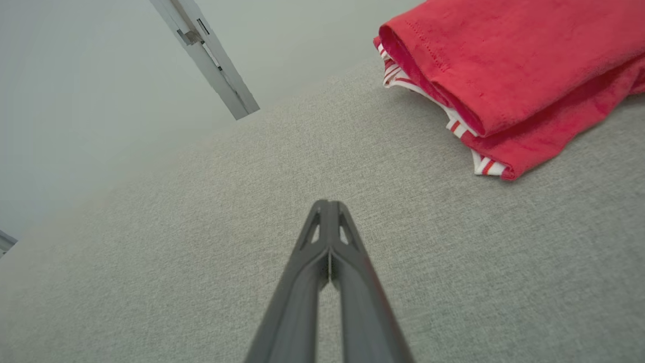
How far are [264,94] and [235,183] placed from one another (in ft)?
1.674

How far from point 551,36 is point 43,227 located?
0.747 m

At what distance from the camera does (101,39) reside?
23.74 inches

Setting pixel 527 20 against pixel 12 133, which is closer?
pixel 527 20

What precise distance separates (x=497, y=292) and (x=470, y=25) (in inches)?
7.13

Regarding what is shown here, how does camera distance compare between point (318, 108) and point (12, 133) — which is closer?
point (318, 108)

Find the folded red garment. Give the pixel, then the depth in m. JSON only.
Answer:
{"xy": [520, 57], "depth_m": 0.175}

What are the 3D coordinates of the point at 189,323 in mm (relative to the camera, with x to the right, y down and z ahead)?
(-95, 101, 191)

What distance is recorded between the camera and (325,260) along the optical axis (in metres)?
0.078

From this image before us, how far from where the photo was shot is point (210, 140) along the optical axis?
0.415m

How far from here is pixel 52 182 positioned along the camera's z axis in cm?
80.6

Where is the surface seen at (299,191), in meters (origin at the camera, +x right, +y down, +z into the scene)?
(-0.019, 0.008, 0.237)

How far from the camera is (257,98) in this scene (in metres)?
0.739

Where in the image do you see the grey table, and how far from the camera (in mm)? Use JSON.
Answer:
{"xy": [129, 265], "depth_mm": 263}

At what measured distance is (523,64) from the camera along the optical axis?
173mm

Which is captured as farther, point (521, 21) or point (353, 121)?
point (353, 121)

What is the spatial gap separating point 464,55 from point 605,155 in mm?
106

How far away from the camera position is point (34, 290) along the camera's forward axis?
316 mm

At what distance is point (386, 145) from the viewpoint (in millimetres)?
235
